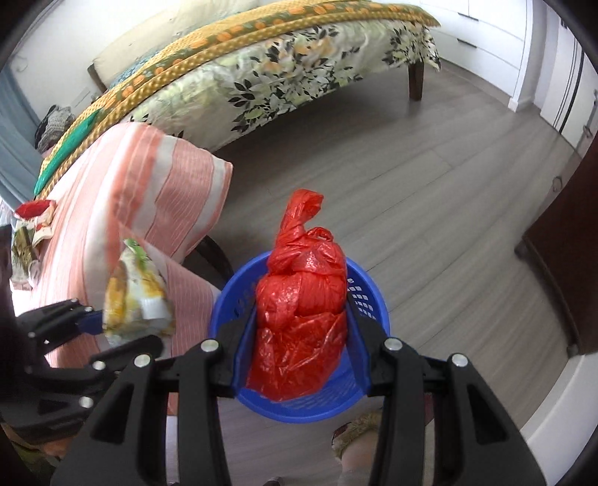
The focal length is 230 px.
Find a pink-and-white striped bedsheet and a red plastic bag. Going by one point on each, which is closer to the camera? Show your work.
Pink-and-white striped bedsheet: pixel (144, 184), depth: about 23.2 cm
Red plastic bag: pixel (302, 294), depth: about 10.2 cm
Depths: 10.2 < 23.2
Answer: red plastic bag
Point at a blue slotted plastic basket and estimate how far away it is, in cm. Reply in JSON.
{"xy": [360, 282], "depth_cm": 31.7}
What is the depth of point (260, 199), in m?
0.74
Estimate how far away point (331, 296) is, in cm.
10.3
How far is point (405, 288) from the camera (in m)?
0.53
